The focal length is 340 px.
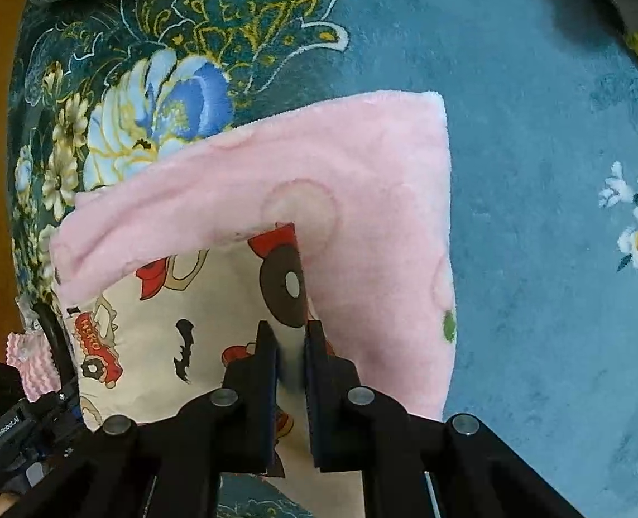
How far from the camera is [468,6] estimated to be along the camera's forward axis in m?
0.174

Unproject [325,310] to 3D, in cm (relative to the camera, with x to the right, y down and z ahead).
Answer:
(0.3, 2.4, 16.0)

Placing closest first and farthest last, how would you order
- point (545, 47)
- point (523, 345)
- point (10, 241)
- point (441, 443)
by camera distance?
point (441, 443), point (545, 47), point (523, 345), point (10, 241)

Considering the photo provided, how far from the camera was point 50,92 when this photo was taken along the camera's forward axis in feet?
0.823

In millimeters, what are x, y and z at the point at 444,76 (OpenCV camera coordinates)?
(87, -119, 196)

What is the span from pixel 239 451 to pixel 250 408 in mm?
14

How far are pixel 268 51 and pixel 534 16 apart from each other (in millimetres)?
198

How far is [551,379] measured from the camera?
203 mm

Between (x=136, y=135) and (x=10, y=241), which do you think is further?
(x=10, y=241)

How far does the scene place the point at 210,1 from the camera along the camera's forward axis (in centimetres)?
21.2

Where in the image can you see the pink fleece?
(343,161)

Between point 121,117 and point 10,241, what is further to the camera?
point 10,241

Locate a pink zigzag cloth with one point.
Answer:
(33, 362)

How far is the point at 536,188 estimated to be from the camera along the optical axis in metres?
0.189

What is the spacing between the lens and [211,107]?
0.232 metres

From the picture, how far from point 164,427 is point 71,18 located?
410mm

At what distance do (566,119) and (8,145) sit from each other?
57.4cm

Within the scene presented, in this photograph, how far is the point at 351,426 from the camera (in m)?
0.076

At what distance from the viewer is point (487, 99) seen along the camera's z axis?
189 mm
